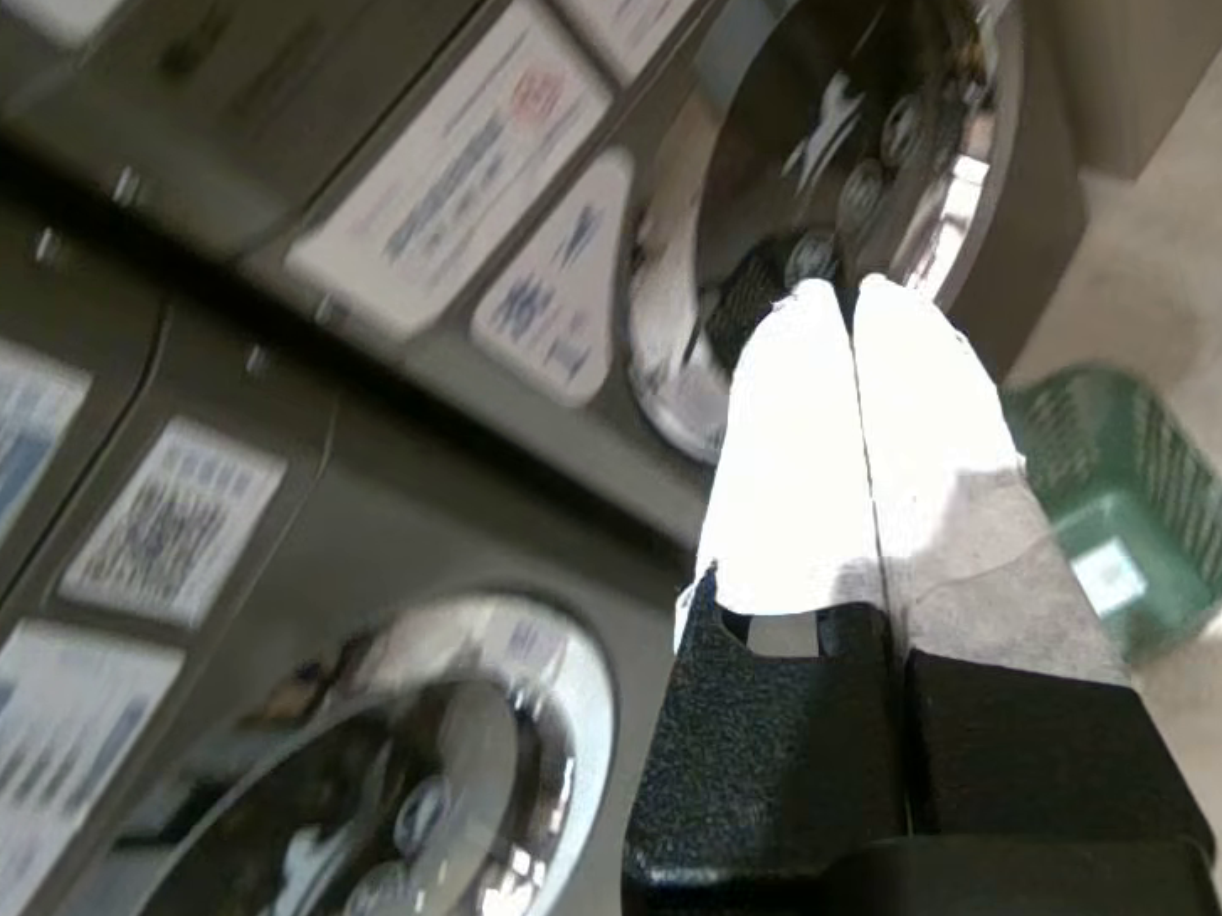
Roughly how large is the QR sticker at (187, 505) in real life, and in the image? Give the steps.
Actual span ≈ 10.5 cm
Endpoints: (126, 610), (226, 440)
Span in the image = sqrt((226 - 126)^2 + (610 - 440)^2) = 197 px
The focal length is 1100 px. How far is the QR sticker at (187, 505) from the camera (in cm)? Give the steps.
Depth = focal length * actual span / span in the image = 1100 * 10.5 / 197 = 58.6 cm
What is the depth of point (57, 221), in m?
0.533
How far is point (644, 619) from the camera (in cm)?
107.0
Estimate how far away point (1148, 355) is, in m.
1.394
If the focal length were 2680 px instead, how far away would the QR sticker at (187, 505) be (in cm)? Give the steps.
Depth = focal length * actual span / span in the image = 2680 * 10.5 / 197 = 142.8 cm
